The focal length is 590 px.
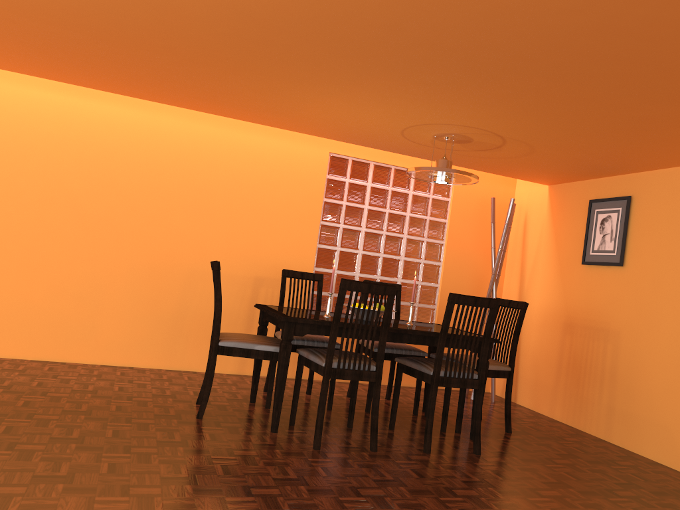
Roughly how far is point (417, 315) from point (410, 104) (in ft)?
7.07

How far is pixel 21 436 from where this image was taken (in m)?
2.37

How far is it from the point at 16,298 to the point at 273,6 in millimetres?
2766

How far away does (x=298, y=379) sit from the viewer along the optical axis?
10.1 feet

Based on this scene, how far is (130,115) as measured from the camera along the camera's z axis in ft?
13.0

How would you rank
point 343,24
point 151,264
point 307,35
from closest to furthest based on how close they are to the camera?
point 343,24, point 307,35, point 151,264

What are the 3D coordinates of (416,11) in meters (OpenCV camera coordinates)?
(0.25, -0.80, 1.95)

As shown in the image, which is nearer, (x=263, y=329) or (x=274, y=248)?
(x=263, y=329)

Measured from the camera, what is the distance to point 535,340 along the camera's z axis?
4477mm

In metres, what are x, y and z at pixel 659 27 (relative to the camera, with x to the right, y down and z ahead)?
(0.99, -0.71, 1.83)

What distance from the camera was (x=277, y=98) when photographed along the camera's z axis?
319cm

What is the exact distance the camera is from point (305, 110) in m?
3.35

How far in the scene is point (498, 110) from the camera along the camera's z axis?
2.88 meters

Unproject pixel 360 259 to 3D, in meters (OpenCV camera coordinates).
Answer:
(0.16, 0.03, 4.56)

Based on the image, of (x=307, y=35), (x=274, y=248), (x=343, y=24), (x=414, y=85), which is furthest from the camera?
(x=274, y=248)

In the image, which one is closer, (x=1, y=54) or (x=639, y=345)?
(x=1, y=54)

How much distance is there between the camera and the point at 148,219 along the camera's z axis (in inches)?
158

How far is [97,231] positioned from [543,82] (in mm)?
2927

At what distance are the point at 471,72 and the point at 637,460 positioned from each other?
2.40 m

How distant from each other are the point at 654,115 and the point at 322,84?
1.52 meters

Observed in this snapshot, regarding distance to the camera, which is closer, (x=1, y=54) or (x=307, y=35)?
(x=307, y=35)

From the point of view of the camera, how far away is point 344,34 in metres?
2.21

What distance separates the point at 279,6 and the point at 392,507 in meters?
1.83
